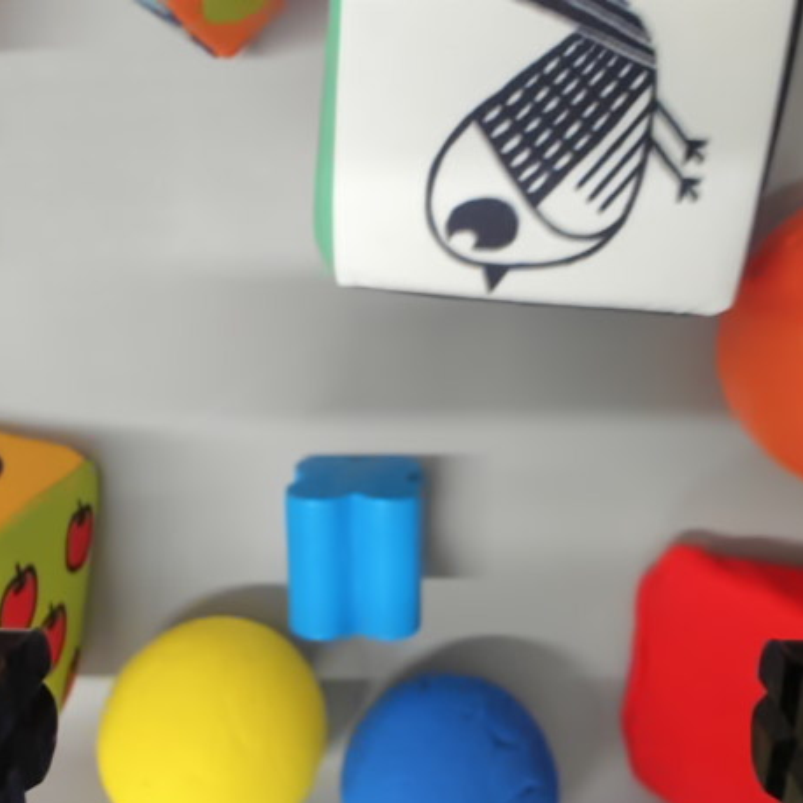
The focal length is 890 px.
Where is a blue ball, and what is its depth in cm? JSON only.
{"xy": [447, 761], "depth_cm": 23.1}
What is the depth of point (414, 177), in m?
0.160
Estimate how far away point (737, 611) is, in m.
0.240
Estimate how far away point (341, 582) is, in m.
0.231
